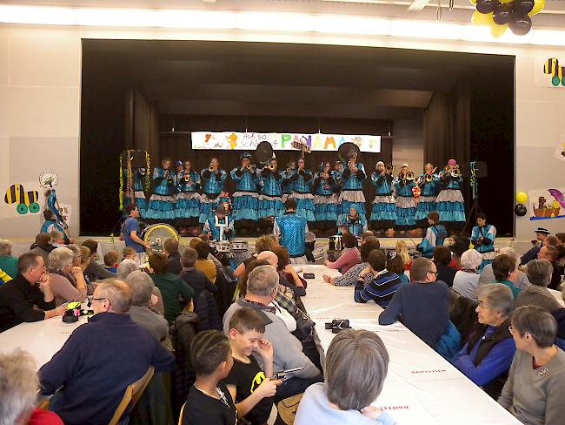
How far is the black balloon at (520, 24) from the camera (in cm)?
559.8
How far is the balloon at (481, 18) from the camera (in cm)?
608.2
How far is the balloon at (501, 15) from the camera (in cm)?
560.5
